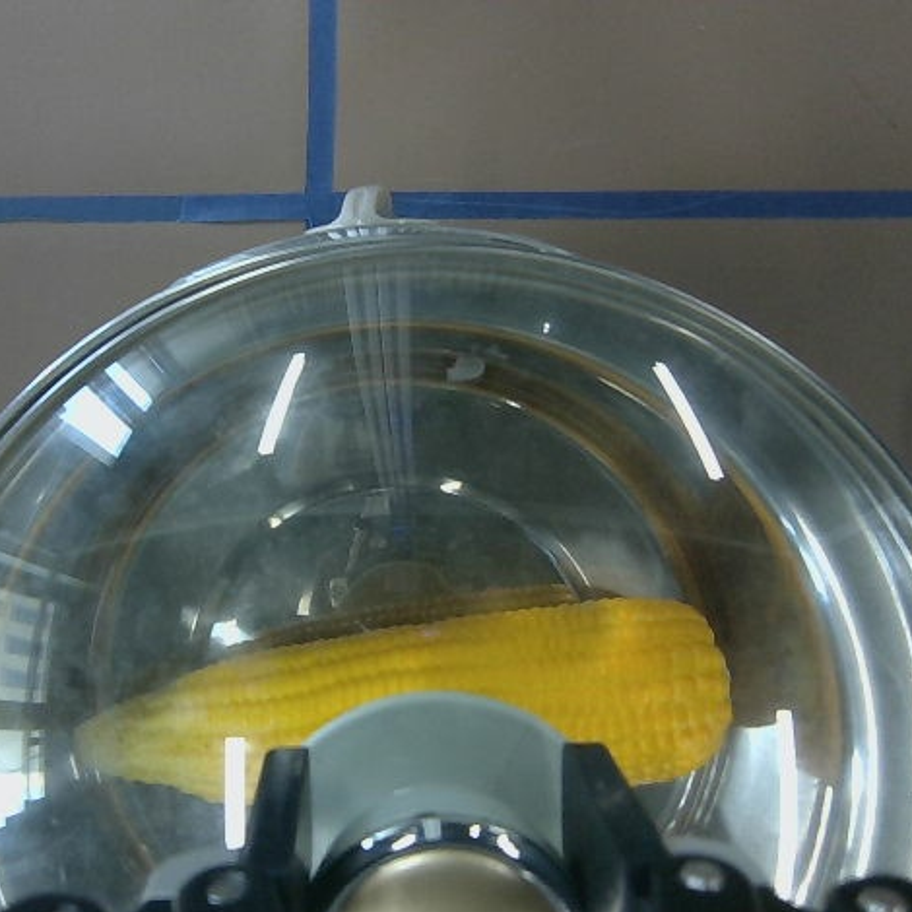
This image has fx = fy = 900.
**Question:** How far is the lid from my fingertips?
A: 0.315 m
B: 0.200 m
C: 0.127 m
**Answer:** C

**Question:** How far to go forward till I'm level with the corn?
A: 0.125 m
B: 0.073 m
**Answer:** B

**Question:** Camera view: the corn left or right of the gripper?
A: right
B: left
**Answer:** A

